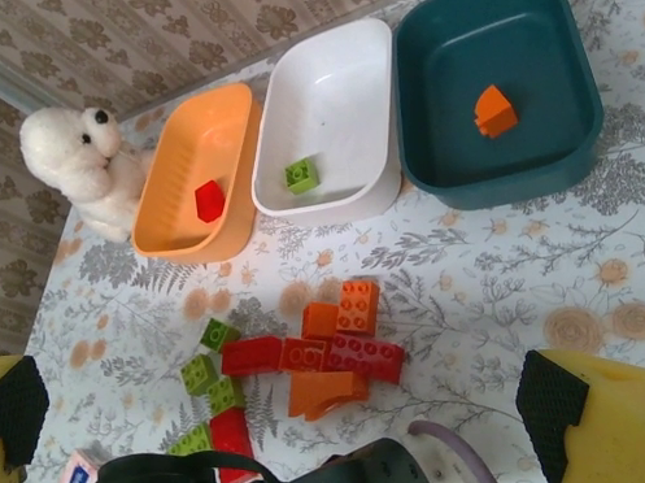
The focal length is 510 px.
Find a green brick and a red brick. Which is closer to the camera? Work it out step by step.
Green brick: pixel (303, 174), depth ≈ 58.9 cm
Red brick: pixel (209, 199), depth ≈ 65.8 cm
Compare the depths: 58.9 < 65.8
Closer: green brick
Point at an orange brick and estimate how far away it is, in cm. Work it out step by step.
Location: (495, 109)
Opposite edges: (481, 94), (503, 131)
Size in pixels = √((503 − 481)² + (131 − 94)²) = 43 px
Actual size ≈ 4.1 cm
Distance from the camera = focal length × actual size / size in pixels = 510 × 4.1 / 43 = 48.6 cm
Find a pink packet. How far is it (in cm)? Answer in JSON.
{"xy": [78, 471], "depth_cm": 56.8}
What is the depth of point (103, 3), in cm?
77.3
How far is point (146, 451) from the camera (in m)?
0.562
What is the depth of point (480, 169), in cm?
48.8
